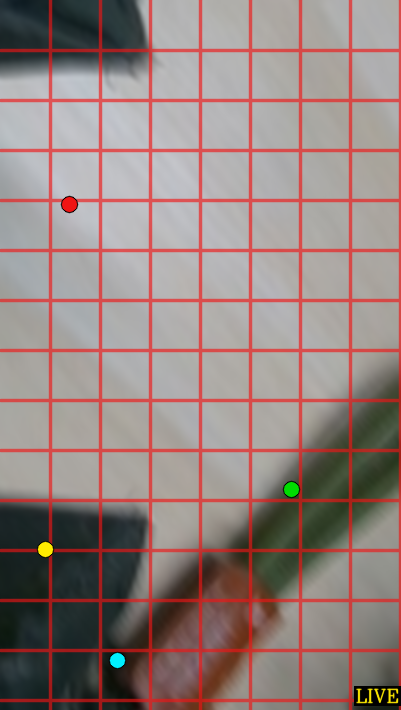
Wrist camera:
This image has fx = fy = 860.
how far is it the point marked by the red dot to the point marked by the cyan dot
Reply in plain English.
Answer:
The distance is about 0.094 metres.
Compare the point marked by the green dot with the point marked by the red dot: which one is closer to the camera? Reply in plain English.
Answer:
The point marked by the red dot is nearer.
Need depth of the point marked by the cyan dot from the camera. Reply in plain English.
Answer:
I'd say 0.182 metres.
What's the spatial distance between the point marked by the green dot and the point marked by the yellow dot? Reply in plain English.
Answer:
Around 0.119 metres.
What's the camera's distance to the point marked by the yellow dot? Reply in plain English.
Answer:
Roughly 0.090 metres from the viewpoint.
